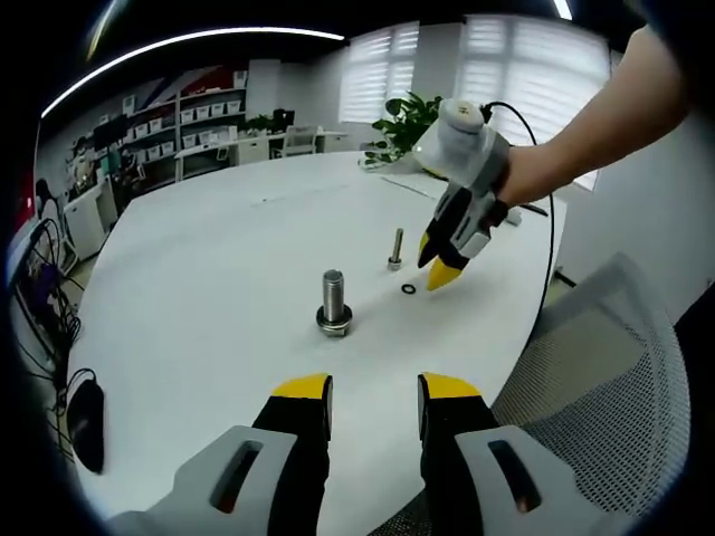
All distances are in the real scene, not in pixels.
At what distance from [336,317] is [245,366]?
0.339ft

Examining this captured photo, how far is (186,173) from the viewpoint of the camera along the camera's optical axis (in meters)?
3.342

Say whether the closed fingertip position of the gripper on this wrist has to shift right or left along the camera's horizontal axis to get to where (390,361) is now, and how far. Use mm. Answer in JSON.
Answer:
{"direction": "right", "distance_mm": 22}

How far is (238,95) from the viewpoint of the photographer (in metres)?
3.458

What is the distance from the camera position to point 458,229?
23.0 centimetres

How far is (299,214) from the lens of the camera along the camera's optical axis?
464 mm

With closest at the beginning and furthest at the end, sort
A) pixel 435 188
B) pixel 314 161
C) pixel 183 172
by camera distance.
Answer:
pixel 435 188
pixel 314 161
pixel 183 172

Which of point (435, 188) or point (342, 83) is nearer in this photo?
point (435, 188)

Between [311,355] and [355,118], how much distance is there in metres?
4.410

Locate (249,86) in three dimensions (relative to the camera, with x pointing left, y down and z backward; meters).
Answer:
(2.667, -4.102, -3.472)

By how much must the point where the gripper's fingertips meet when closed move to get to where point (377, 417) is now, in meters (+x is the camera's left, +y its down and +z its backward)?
(-0.008, 0.068, -0.044)

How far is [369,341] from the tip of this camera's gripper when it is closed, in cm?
11.0

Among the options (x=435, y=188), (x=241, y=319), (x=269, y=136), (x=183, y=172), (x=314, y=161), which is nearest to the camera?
(x=241, y=319)

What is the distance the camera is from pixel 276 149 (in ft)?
8.537

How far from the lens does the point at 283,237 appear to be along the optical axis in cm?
38.3

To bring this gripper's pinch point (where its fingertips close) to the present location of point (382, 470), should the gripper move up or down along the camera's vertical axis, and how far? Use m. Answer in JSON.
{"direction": "down", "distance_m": 0.097}

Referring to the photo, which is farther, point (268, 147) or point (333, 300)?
point (268, 147)

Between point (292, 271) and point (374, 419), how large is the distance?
21.8cm

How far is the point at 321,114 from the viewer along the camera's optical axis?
4126 mm

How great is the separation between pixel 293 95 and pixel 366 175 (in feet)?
17.756

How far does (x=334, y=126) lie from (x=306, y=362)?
15.830 feet

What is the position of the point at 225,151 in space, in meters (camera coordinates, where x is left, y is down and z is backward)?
(2.709, -2.256, -3.363)

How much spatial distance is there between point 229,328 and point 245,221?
11.11 inches

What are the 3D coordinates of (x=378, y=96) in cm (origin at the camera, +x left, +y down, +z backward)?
(-12.3, -287.1, -308.1)

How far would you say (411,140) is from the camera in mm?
842

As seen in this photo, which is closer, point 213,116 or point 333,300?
point 333,300

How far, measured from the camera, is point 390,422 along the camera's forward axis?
0.541ft
